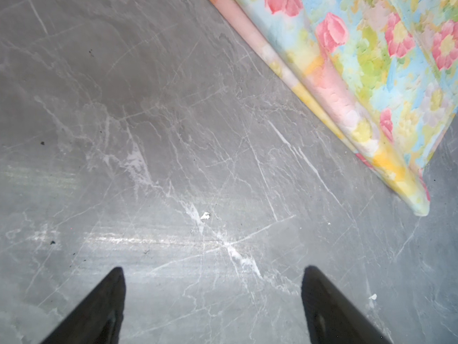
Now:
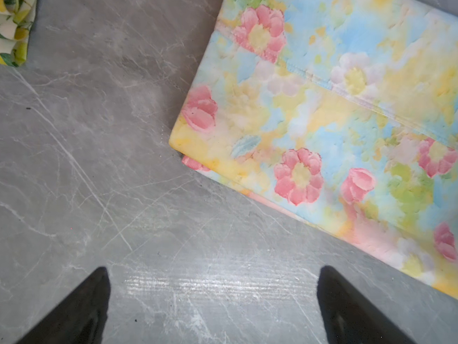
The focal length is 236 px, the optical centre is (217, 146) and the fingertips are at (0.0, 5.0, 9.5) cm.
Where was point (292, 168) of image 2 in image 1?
out of view
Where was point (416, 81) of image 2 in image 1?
out of view
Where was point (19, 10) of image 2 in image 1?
out of view
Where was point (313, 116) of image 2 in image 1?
out of view
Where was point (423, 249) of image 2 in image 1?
[373, 120]
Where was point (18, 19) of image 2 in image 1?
out of view
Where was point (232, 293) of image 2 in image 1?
[185, 132]
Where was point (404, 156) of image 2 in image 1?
[375, 23]
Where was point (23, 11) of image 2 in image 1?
out of view
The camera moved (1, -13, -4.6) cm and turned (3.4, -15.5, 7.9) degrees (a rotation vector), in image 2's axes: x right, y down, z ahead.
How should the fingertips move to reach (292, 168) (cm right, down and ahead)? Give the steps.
In image 1: out of view, so can't triangulate
Depth ≈ 20.2 cm
Right of the camera = (x − centre x) × depth ÷ focal length = (292 − 217) × 20.2 ÷ 236 = 6.4 cm
Down from the camera = (y − centre y) × depth ÷ focal length = (168 − 146) × 20.2 ÷ 236 = 1.9 cm
From the fingertips = (right, down, depth) − fingertips = (6.4, 1.9, 20.2) − (0.0, 5.0, 9.5) = (6.4, -3.1, 10.7) cm
Would the fingertips close on that exact spot? no
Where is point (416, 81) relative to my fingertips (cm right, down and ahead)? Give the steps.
In image 1: out of view, so can't triangulate
Depth ≈ 21.0 cm
Right of the camera ≈ 17.9 cm
Down from the camera ≈ -5.4 cm
From the fingertips = (right, down, depth) − fingertips = (17.9, -5.4, 21.0) − (0.0, 5.0, 9.5) = (17.9, -10.4, 11.5) cm
Would the fingertips close on that exact spot? no
